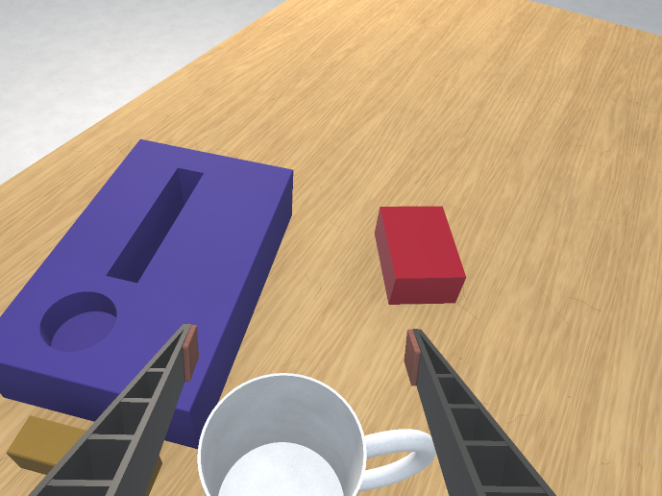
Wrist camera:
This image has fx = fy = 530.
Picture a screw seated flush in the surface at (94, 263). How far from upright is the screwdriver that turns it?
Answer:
0°
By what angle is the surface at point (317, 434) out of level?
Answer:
90°
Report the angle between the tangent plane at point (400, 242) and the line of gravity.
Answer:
90°
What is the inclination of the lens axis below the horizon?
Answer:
47°
